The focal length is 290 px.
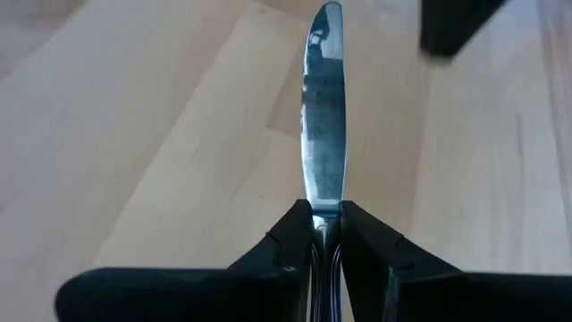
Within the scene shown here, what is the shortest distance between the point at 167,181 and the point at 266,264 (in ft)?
0.348

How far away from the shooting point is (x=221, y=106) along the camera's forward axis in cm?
17.2

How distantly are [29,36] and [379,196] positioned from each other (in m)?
0.228

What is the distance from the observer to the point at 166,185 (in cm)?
14.8

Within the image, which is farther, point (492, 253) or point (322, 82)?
point (492, 253)

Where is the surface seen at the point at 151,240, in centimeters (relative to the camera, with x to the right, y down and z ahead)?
(-6.5, 3.6, 13.6)

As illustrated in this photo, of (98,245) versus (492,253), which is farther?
(492,253)

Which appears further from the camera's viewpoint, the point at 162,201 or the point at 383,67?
the point at 383,67

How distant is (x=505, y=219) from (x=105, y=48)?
0.866ft

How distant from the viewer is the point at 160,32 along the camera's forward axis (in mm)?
189

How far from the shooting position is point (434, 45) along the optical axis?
111mm

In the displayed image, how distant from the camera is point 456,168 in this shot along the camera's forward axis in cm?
18.1

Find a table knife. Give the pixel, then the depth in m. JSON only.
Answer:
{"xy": [322, 117], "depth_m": 0.108}

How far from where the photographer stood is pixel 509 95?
0.712 ft

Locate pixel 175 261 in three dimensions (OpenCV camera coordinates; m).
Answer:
(-0.052, 0.045, 0.134)

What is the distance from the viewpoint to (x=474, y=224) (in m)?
0.167

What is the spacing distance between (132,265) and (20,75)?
0.128 m

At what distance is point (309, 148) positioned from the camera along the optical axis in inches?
4.26
